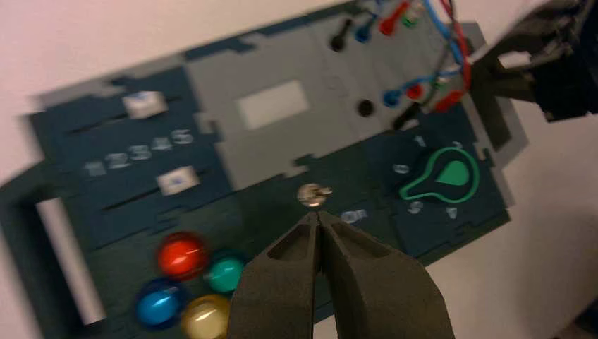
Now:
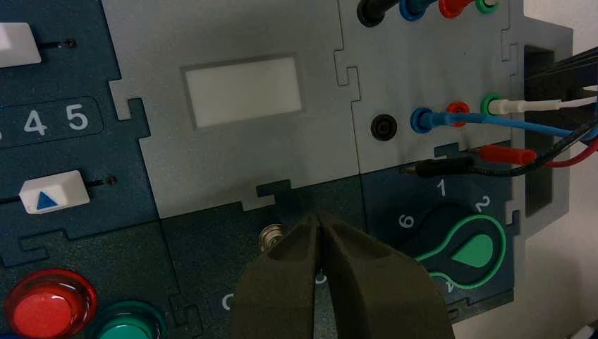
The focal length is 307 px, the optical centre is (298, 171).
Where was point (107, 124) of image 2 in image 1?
[201, 138]
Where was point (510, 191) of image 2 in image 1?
[474, 136]
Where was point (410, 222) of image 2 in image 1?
[405, 169]
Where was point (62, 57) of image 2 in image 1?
[176, 106]
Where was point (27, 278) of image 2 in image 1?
[168, 238]
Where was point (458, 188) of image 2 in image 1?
[432, 139]
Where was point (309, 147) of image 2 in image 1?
[320, 130]
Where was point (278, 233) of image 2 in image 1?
[313, 187]
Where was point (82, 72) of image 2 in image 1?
[184, 112]
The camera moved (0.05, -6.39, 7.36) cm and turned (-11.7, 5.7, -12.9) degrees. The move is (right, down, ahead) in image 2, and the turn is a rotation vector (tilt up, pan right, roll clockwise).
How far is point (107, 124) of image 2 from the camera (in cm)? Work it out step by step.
Match in image 1: (201, 138)
Lens distortion: small
Without the rotation = (201, 138) rotated by (11.7, -5.7, 12.9) degrees = (178, 43)
Shift in y = 43 - 124 = -81 px
Pixels from centre = 43 - 171 = -128 px
Depth = (focal length * move down - pixels from centre * move ahead) / shift = (307 * (-6.39) - (-128) * 7.36) / (-81) = (-1961.73 - (-942.08)) / (-81) = -1019.65 / (-81) = 12.6 cm
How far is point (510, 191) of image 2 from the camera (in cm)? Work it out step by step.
Match in image 1: (474, 136)
Lens distortion: small
Without the rotation = (474, 136) rotated by (11.7, -5.7, 12.9) degrees = (450, 111)
Shift in y = 111 - 191 = -80 px
Pixels from centre = 111 - 171 = -60 px
Depth = (focal length * move down - pixels from centre * move ahead) / shift = (307 * (-6.39) - (-60) * 7.36) / (-80) = (-1961.73 - (-441.6)) / (-80) = -1520.13 / (-80) = 19.0 cm
